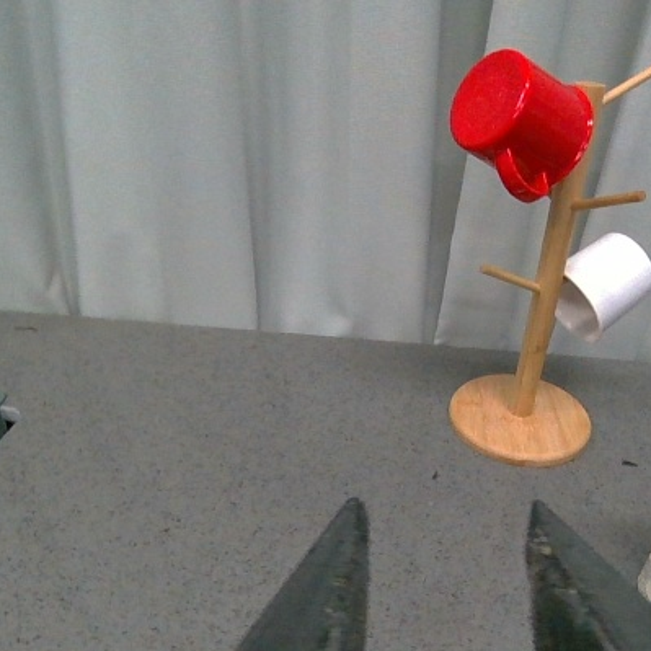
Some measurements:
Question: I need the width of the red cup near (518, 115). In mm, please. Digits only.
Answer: 67

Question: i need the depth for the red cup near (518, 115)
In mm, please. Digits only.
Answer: 397

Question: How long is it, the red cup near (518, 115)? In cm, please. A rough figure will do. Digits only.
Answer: 9

